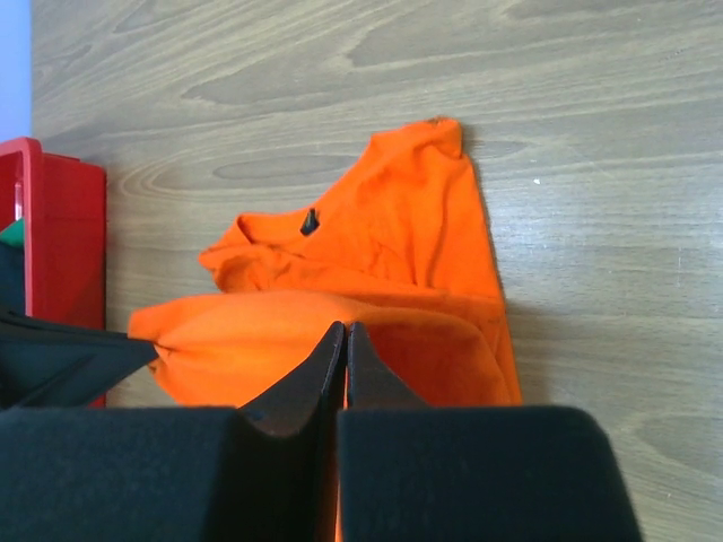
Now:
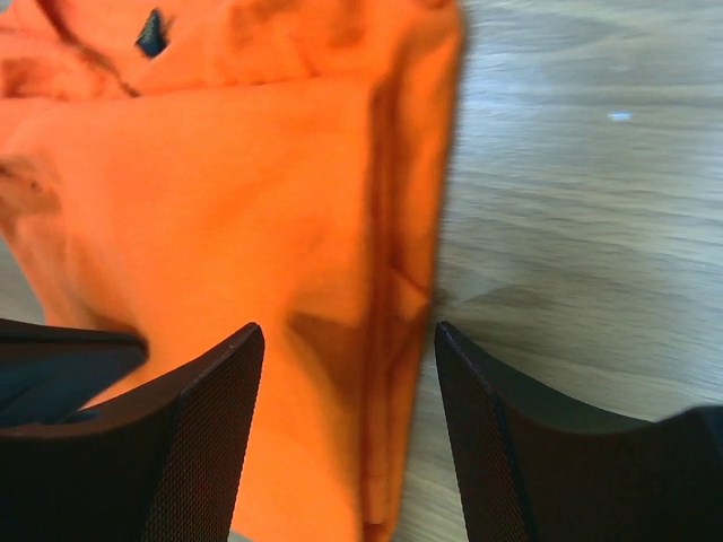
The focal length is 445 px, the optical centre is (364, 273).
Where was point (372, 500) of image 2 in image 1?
hidden
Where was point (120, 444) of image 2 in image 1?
on the gripper
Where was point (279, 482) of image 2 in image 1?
hidden
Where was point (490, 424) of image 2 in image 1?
on the gripper
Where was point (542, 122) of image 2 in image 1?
[495, 189]
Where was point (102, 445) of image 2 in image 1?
on the gripper
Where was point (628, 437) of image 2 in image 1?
on the gripper
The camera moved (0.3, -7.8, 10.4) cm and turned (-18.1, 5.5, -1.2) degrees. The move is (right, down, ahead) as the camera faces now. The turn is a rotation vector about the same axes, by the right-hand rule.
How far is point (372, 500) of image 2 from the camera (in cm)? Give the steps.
In image 1: hidden, so can't triangulate
Depth by eye: about 16.5 cm
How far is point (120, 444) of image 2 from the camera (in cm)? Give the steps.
In image 1: it moves with the camera, so can't triangulate
Depth by eye: about 6.2 cm
